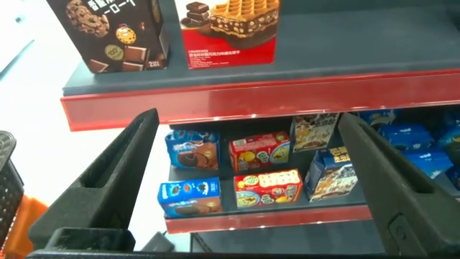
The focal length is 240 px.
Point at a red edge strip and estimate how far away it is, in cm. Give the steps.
Position in the image: (251, 97)
Endpoints: (260, 82), (262, 116)
Apparent span = sqrt((262 - 260)**2 + (116 - 82)**2) = 34 px
True span ~ 3.5 cm
Distance from the camera = focal length * true span / apparent span = 240 * 3.5 / 34 = 24.7 cm
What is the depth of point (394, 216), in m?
0.082
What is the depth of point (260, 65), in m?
0.232
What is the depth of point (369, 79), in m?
0.223
